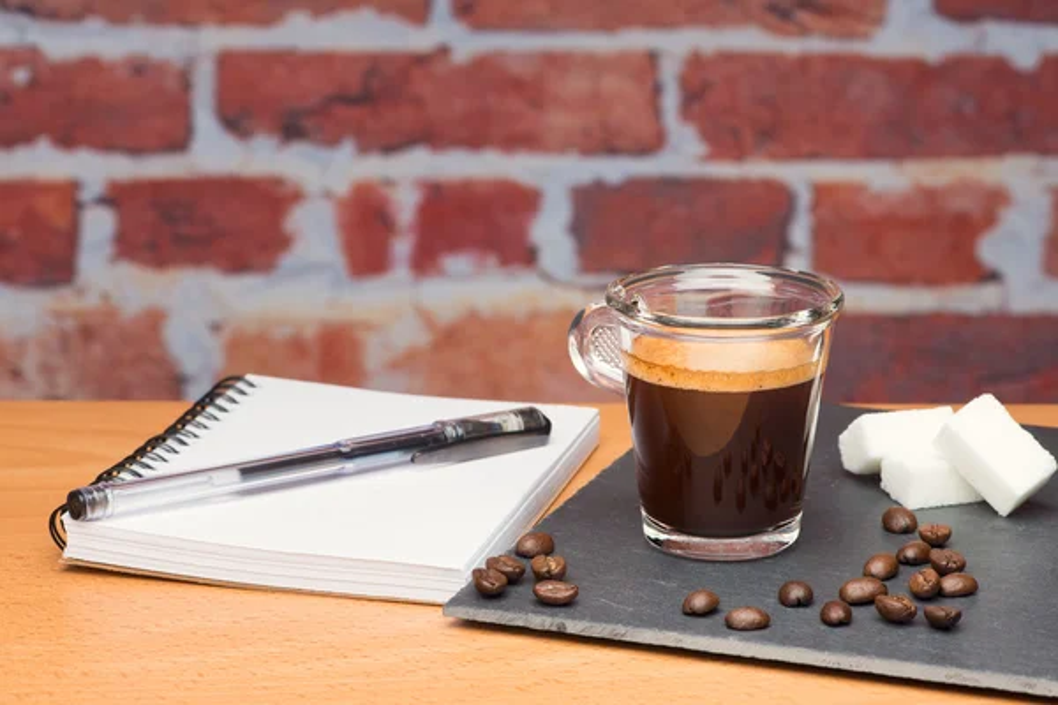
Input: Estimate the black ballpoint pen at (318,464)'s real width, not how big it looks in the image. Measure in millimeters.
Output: approximately 9mm
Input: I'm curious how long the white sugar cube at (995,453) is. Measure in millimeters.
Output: approximately 29mm
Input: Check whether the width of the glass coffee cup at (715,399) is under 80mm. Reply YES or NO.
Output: YES
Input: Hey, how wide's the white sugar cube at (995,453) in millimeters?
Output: approximately 20mm
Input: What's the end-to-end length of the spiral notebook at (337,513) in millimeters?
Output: approximately 137mm
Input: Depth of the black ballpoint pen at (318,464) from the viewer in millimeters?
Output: approximately 687mm
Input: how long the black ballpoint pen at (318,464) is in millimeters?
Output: approximately 133mm
